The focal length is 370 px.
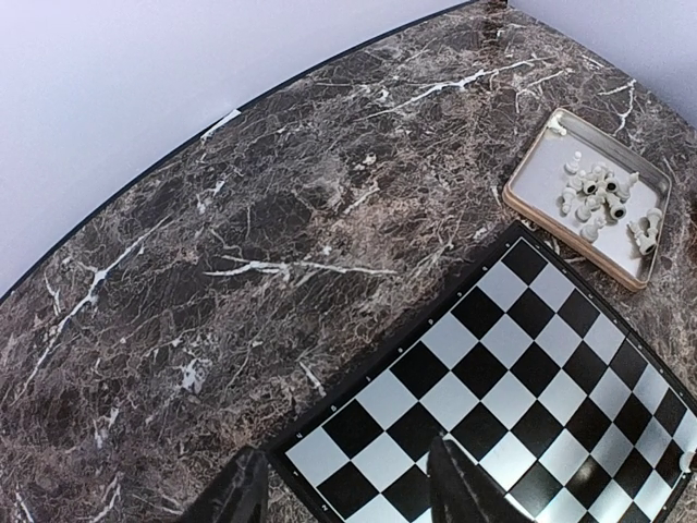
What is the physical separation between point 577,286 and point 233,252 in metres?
0.30

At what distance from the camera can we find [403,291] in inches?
11.84

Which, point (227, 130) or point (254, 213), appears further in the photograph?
point (227, 130)

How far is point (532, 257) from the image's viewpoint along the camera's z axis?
283mm

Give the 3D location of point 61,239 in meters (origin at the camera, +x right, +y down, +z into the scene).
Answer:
(-0.358, -0.031, 0.391)

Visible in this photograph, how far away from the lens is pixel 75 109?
0.31 metres

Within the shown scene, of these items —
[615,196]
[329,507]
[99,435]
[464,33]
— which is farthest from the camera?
[464,33]

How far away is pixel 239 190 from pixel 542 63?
0.45 metres

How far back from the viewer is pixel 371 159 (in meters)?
0.36

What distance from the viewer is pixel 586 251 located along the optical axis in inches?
11.31

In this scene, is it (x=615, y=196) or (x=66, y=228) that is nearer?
(x=615, y=196)

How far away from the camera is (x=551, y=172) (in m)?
0.34

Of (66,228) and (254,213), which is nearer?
(254,213)

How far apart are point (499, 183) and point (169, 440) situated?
0.38 m

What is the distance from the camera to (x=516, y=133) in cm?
36.6

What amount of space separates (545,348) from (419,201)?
0.17m

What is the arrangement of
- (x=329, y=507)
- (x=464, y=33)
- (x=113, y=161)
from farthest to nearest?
(x=464, y=33) > (x=113, y=161) > (x=329, y=507)

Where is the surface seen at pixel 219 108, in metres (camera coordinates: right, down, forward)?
(-0.153, -0.197, 0.434)

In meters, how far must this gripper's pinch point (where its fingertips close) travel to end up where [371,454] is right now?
0.16

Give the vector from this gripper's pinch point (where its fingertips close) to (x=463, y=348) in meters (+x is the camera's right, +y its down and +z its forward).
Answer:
(0.088, 0.008, 0.166)

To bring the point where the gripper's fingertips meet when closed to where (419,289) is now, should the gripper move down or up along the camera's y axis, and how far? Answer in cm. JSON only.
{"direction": "up", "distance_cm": 3.3}

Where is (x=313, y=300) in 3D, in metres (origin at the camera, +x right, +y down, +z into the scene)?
(-0.021, 0.030, 0.306)

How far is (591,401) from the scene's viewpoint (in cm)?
22.5

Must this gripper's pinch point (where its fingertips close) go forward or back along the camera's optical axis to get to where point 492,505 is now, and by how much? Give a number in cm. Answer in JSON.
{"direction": "back", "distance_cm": 3.3}

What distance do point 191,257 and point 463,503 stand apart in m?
0.33

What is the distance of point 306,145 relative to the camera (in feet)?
1.26

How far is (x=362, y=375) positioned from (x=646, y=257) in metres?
0.30
